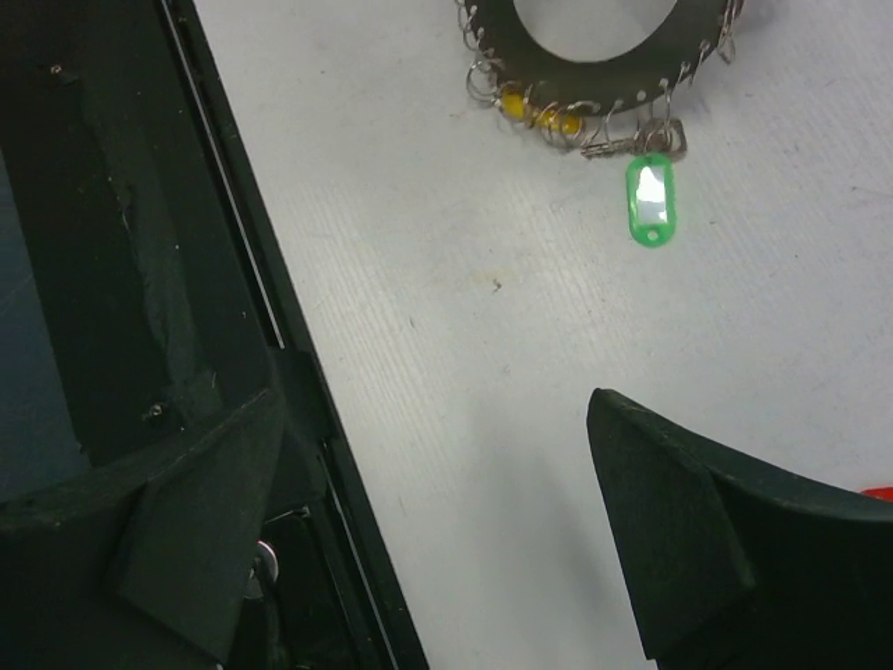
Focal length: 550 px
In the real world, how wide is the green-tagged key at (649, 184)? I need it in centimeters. 2.3 cm
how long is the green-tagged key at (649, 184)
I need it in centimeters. 5.0 cm
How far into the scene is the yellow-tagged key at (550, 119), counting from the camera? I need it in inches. 11.7 in
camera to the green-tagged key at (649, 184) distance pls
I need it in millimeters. 288 mm
